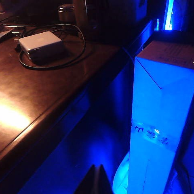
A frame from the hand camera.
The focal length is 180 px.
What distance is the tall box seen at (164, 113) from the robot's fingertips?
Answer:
Distance is 30.0 cm.
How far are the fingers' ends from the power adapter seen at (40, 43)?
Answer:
About 37.4 cm.
